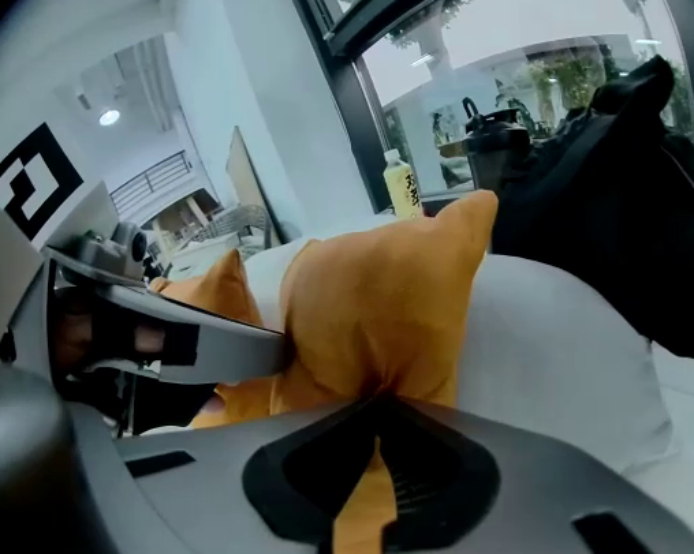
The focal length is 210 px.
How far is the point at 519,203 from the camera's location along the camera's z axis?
6.44 inches

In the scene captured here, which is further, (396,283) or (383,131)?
(383,131)

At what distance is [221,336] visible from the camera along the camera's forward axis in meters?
0.094

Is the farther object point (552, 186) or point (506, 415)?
point (552, 186)

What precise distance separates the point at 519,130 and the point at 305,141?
1.828 feet

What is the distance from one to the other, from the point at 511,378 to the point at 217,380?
189 mm

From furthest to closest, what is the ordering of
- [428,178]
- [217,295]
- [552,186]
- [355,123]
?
1. [428,178]
2. [355,123]
3. [217,295]
4. [552,186]

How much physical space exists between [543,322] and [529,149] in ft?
0.673

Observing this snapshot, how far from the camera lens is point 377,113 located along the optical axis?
24.85 inches

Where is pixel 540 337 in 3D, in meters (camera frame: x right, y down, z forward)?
(0.134, 0.041, 0.103)

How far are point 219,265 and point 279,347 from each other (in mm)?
148

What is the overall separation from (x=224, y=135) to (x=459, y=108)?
1.105 m

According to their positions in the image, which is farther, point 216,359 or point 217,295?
point 217,295

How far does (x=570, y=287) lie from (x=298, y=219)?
26.61 inches

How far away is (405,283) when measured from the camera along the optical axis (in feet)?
0.324

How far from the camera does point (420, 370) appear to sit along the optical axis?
0.095 metres

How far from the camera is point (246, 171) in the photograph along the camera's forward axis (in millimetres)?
877

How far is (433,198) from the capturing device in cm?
58.4

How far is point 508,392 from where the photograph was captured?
0.111m

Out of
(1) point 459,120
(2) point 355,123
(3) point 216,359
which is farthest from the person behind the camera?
(2) point 355,123

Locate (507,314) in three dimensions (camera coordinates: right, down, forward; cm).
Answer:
(12.3, 2.8, 12.8)

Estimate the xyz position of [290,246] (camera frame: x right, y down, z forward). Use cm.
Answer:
(-9.7, -5.3, 35.4)

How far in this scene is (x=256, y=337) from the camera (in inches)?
4.28
